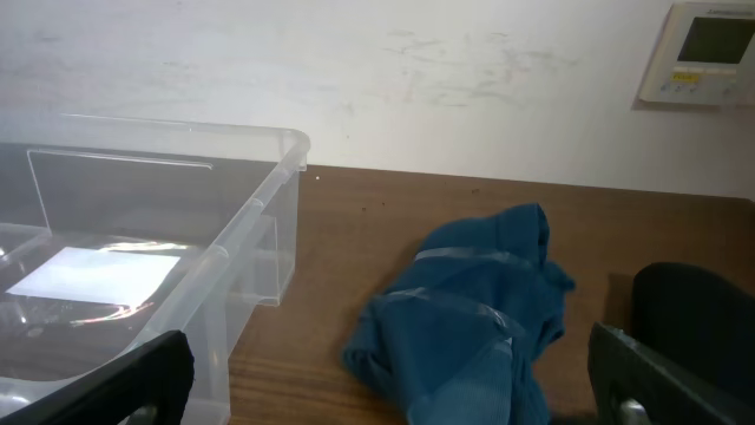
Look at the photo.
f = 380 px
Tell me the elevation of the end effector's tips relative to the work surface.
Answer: 171 mm
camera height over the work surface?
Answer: 248 mm
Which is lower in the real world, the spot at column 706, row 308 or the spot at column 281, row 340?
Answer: the spot at column 281, row 340
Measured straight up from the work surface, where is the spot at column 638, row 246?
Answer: 0 mm
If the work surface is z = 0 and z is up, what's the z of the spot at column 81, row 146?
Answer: 107 mm
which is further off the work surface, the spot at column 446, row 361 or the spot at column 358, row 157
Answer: the spot at column 446, row 361
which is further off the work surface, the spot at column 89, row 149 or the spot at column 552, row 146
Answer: the spot at column 89, row 149
